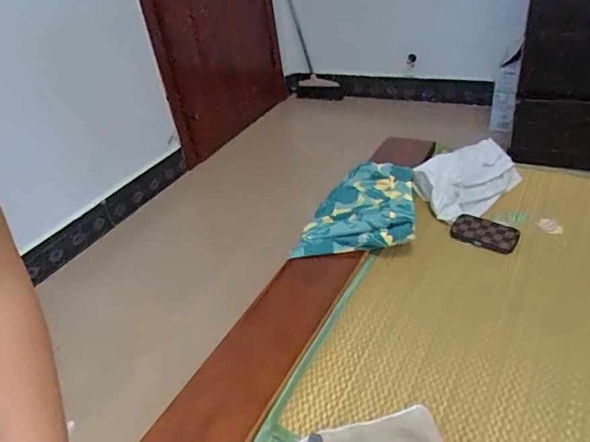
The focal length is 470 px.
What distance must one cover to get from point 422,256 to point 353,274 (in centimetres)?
12.5

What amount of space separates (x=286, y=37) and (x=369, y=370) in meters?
1.91

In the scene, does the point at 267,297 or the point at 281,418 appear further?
the point at 267,297

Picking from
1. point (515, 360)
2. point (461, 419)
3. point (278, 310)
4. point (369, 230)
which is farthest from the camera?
point (369, 230)

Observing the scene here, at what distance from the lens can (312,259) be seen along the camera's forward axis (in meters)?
0.76

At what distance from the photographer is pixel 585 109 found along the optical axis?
5.260 feet

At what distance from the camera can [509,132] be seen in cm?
194.2

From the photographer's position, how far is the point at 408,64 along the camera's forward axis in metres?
2.01

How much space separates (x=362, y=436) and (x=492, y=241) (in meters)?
0.41

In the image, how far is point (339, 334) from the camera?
65.6 centimetres

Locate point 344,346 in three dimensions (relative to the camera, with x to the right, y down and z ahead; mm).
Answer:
(68, 173, 645)

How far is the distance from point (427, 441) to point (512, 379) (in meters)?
0.15

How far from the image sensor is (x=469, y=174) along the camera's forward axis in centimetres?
84.8

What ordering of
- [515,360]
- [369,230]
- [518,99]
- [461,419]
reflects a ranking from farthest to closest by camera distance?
[518,99], [369,230], [515,360], [461,419]

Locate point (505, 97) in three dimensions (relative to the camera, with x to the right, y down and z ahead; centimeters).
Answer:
(77.9, -45.6, 172.2)

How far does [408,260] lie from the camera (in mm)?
757

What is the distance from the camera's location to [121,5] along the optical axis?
77.4 cm

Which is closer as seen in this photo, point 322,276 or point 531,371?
point 531,371

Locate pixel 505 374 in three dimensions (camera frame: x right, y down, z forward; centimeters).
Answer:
(26.5, 19.3, 58.7)

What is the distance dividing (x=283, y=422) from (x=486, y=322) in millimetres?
319

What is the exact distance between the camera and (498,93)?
175.2cm

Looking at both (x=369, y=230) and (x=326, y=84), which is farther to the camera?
(x=326, y=84)

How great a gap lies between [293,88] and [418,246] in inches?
72.03
